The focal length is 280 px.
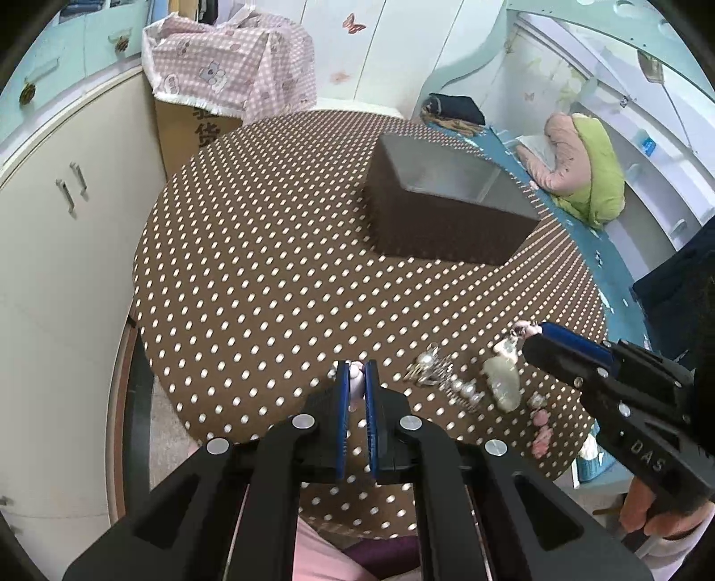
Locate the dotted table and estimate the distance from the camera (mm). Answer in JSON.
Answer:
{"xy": [267, 267], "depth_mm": 194}

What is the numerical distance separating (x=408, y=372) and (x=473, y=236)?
0.12 meters

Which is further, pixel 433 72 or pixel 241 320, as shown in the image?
pixel 433 72

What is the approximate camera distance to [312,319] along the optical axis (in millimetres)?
180

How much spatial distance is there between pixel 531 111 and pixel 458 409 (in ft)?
6.94

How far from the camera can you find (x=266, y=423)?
138 mm

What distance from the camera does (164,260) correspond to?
176 millimetres

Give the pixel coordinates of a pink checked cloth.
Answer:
[233,58]

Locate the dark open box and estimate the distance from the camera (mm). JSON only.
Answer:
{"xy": [447, 209], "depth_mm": 185}

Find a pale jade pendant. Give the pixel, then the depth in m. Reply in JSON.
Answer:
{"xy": [502, 380], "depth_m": 0.175}

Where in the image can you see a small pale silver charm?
(355, 380)

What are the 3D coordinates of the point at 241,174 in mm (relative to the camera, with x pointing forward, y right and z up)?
(248, -122, 130)

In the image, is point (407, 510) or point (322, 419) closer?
point (322, 419)

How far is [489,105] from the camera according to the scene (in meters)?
1.32

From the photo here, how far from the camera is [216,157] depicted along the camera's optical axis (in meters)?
0.26

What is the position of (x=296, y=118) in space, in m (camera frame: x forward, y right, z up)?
(0.351, -0.096, 0.280)

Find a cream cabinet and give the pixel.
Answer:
(67, 223)

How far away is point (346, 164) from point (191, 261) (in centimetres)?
20.5

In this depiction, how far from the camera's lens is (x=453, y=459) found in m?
0.06

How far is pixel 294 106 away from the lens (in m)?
1.02

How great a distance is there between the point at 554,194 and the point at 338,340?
1549mm

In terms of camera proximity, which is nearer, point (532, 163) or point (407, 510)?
point (407, 510)

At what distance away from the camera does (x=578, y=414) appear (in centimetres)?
17.9
